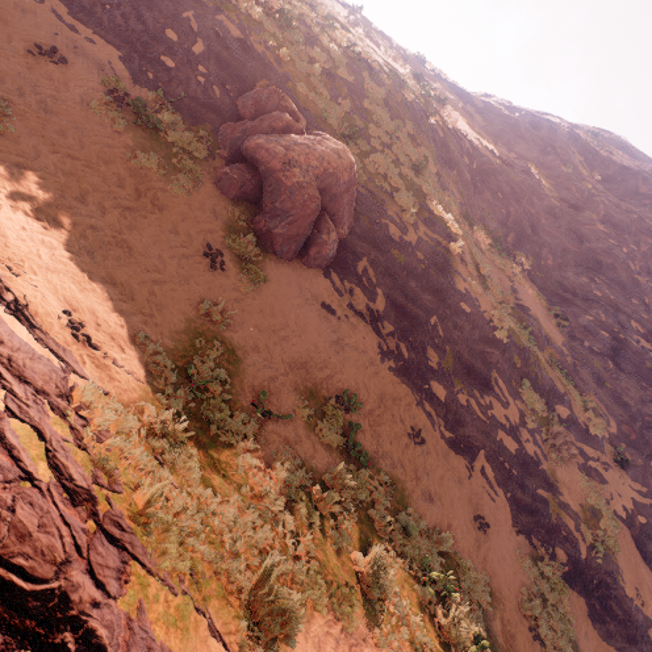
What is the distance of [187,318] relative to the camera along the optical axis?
7.40m

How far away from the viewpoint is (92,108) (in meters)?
9.16

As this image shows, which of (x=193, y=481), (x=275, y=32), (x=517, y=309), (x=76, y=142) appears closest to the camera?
(x=193, y=481)

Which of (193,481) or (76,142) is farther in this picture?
(76,142)

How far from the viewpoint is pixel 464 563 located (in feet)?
30.8

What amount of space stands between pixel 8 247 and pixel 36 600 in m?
4.40

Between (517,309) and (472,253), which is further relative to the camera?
(517,309)

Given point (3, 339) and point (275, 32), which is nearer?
point (3, 339)

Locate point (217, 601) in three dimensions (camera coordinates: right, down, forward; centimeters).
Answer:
(-100, 250, 381)

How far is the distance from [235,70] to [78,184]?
813cm

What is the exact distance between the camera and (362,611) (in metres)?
6.07

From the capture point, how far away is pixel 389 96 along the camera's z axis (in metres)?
20.1

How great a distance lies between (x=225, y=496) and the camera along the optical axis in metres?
5.13

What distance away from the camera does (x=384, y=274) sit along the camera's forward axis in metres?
13.5

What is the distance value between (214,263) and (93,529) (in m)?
6.95

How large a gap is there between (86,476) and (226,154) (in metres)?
10.3

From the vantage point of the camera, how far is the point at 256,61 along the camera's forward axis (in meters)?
13.9

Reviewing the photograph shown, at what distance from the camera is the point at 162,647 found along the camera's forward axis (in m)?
2.83

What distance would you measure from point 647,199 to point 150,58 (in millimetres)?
38058

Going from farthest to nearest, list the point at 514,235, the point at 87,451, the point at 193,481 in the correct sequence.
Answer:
the point at 514,235
the point at 193,481
the point at 87,451

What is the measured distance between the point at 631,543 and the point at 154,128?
1992 centimetres

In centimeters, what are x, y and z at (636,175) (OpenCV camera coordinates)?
(2548, -1246, 3623)

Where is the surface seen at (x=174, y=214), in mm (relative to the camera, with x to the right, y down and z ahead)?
(-3415, -2492, 9162)
